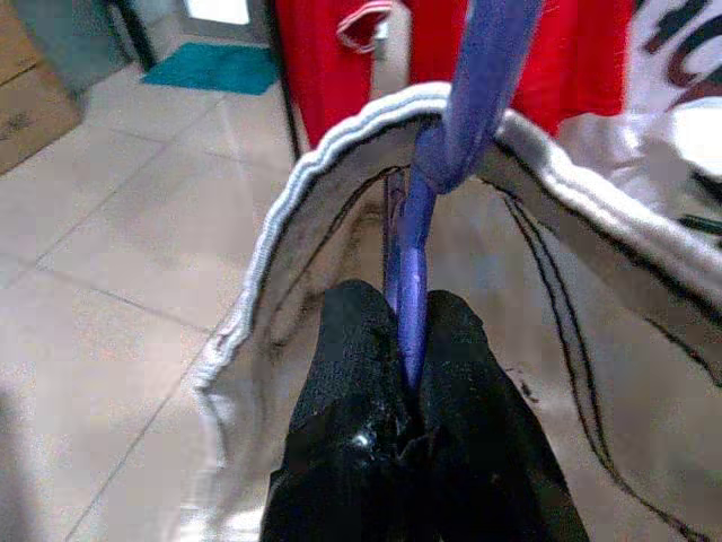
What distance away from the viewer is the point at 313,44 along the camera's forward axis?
2.144ft

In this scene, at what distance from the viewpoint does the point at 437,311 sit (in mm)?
80

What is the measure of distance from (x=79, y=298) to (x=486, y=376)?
115.0 centimetres

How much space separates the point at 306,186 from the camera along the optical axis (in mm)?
99

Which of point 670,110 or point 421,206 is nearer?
point 421,206

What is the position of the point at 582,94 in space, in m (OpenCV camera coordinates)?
(0.271, -0.210, 0.557)

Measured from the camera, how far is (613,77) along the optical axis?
0.532m

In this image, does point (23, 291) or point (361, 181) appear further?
point (23, 291)

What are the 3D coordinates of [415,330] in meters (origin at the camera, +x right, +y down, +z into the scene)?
(0.009, 0.010, 0.075)

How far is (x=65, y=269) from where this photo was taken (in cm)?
108.2

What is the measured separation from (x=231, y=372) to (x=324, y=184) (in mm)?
60

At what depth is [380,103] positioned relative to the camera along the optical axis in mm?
86

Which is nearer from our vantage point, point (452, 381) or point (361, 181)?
point (452, 381)

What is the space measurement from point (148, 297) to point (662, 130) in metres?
0.984

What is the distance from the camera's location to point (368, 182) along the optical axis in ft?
0.334

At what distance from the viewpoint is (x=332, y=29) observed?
60.8 centimetres

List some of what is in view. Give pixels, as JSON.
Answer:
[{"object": "purple hanger", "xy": [434, 192]}]

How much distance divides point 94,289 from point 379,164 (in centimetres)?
111.7
